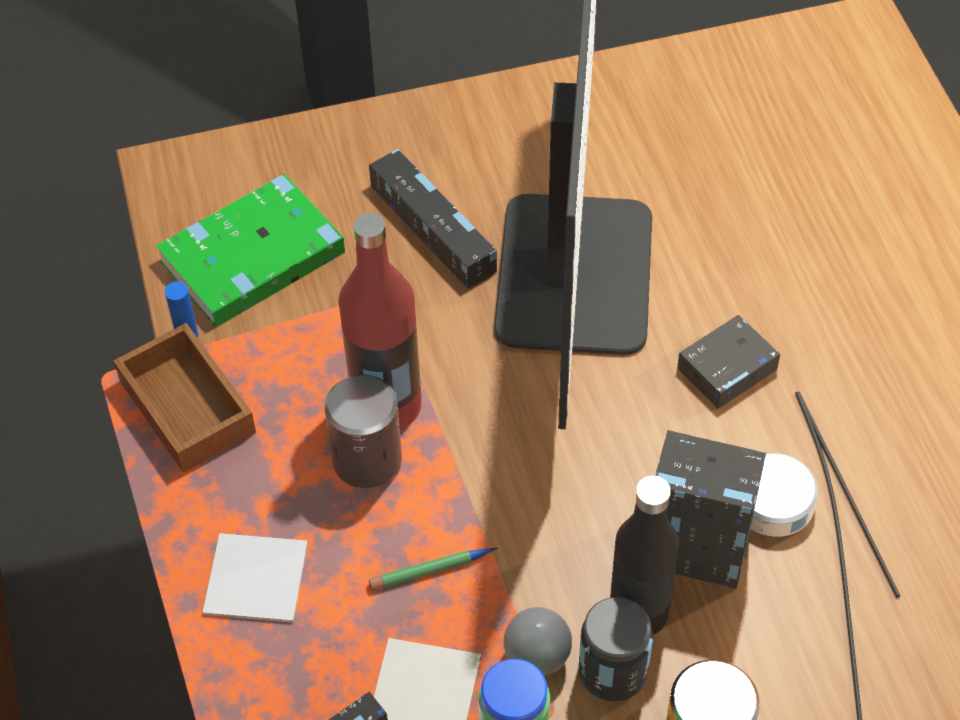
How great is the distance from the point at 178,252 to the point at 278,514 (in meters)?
0.355

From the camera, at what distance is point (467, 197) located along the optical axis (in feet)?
7.062

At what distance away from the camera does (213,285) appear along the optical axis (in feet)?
6.710

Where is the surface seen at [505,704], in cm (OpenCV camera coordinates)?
(2.3, 30.9, 163.9)

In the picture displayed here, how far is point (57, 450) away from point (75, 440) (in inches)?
1.30

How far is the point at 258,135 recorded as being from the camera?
221.4cm

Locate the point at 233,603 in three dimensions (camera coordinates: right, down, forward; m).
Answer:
(-0.247, 0.244, 1.837)

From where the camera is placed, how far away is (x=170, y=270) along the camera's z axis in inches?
82.33

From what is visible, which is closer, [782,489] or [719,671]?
[719,671]

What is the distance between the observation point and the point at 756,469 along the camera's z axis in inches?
68.66

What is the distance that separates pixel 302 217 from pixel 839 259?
0.616m

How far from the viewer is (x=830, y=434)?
195.2 centimetres

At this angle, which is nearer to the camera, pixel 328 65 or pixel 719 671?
pixel 719 671

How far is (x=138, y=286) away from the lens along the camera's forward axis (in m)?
3.184

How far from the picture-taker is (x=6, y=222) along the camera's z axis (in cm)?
327.3

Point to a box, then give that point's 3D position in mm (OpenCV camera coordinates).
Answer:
(728, 361), at (268, 2, 1972)

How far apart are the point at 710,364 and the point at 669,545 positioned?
0.328m

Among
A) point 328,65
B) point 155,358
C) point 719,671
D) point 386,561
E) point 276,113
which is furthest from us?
point 276,113
